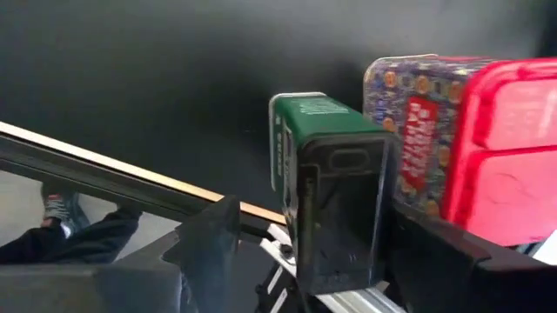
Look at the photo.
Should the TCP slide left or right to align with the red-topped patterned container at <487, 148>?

Right

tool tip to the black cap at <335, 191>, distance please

Approx. 0.9 in

